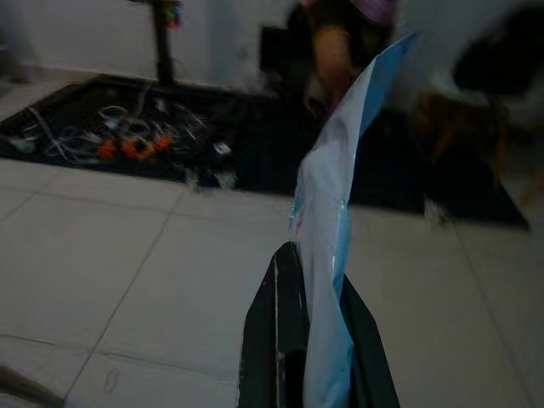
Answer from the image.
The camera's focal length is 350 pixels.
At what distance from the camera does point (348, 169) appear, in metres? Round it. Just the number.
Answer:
0.08
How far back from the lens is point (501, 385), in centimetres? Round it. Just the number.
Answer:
88
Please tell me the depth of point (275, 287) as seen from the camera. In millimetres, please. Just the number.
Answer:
81
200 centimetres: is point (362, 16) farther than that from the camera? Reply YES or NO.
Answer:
NO.
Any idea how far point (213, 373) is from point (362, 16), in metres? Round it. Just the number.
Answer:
1.17
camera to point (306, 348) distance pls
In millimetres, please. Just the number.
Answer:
68
